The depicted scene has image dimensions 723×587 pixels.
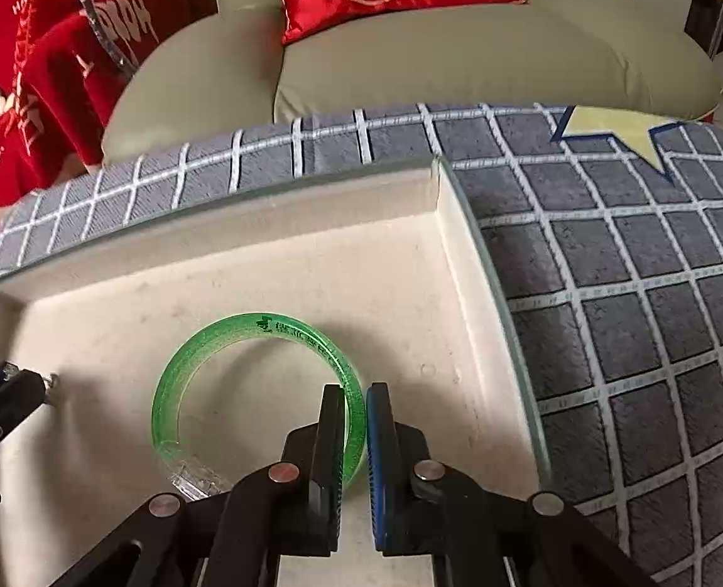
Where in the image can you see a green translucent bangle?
(212, 349)

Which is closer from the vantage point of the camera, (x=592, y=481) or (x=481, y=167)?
(x=592, y=481)

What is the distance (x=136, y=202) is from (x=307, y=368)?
0.558ft

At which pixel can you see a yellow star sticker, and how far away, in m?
[607, 129], 0.198 m

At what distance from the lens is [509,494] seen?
0.116m

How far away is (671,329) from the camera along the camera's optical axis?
13.5 centimetres

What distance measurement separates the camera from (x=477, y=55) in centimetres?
40.6

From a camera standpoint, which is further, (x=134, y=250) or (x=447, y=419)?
(x=134, y=250)

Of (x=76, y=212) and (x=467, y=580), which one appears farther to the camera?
(x=76, y=212)

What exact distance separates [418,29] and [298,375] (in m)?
0.519

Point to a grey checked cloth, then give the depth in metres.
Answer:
(676,311), 0.138 metres

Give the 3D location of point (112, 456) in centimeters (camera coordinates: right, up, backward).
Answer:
(-11.0, -7.2, -13.5)

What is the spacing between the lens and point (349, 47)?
1.499ft

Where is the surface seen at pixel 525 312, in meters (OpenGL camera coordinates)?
(0.067, -0.008, -0.149)

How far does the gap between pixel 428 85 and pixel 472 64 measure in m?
0.072

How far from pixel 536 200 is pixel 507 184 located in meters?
0.017

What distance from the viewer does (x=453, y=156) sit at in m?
0.196

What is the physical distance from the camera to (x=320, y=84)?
418 mm

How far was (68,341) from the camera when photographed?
0.548 feet

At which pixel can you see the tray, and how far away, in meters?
[450,223], 0.154 meters

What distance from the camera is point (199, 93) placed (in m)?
0.403
